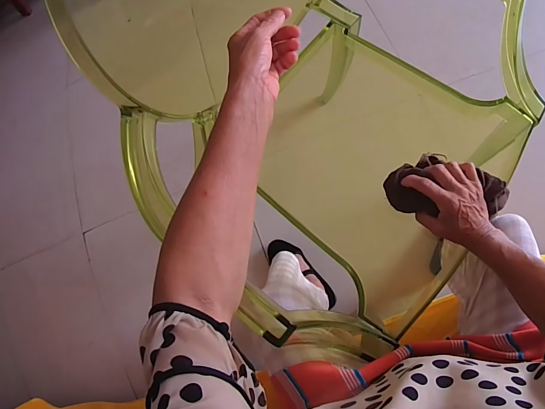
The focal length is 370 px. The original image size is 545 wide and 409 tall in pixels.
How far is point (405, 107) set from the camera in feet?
3.312

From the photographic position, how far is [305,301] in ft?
1.802

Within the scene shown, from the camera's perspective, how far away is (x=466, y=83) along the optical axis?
0.993 meters

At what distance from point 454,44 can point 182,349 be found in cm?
118.5

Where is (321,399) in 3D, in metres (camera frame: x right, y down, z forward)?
(0.055, 0.274, 0.460)

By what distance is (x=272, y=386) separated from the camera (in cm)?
51.6

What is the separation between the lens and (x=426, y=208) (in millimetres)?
483

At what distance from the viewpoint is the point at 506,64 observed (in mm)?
461

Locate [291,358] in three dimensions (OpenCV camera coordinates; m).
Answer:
(0.019, 0.221, 0.499)

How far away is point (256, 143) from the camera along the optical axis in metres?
0.352

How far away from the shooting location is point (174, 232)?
32.1 cm

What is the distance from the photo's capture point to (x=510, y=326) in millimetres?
421

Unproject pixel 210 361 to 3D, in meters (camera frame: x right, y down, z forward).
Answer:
(-0.050, 0.116, 0.255)
